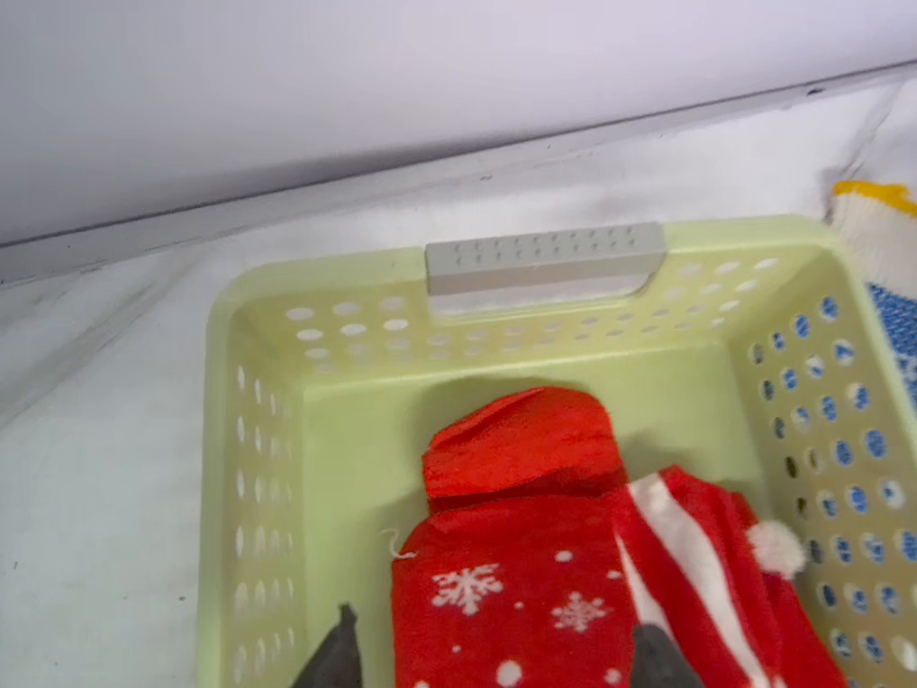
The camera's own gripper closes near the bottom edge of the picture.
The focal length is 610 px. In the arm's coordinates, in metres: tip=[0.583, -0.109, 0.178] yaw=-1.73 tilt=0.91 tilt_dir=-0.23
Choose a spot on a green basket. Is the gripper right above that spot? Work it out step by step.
Green basket: pixel (713, 358)
Going straight down, the gripper lands at: (478, 639)
Offset right in the image ≈ 0.107 m
Offset up in the image ≈ 0.104 m
Image right, in the arm's axes = (cos(yaw), sin(yaw)) = (cos(-1.73), sin(-1.73)) = (-0.159, -0.987)
Image up, in the arm's axes = (-sin(yaw), cos(yaw)) = (0.987, -0.159)
Move = offset right * image right + offset up * image up = 0.107 * (-0.159, -0.987) + 0.104 * (0.987, -0.159) = (0.086, -0.122) m
Goal = tip + move = (0.583, -0.109) + (0.086, -0.122) = (0.669, -0.231) m
Distance to move = sqrt(0.086^2 + (-0.122)^2) = 0.149 m
Lined up (within 0.02 m)? 0.149 >= 0.02, so no
